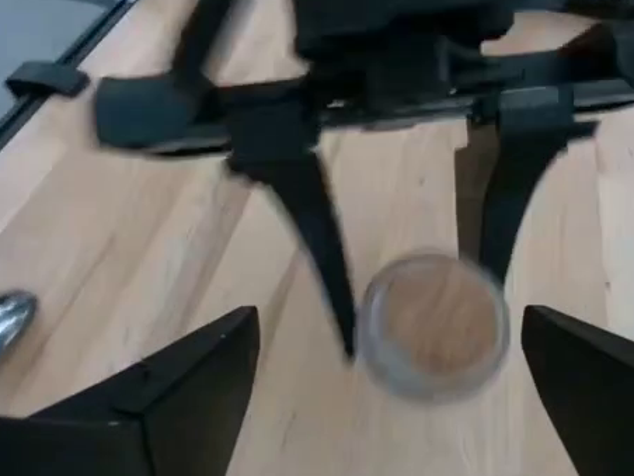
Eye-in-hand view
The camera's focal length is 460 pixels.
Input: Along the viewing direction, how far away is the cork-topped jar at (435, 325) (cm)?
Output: approximately 11 centimetres
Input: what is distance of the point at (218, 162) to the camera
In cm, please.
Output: approximately 33 centimetres
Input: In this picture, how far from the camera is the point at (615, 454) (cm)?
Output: approximately 7 centimetres
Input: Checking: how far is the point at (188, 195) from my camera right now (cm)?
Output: approximately 32 centimetres
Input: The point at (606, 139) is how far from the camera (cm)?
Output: approximately 34 centimetres
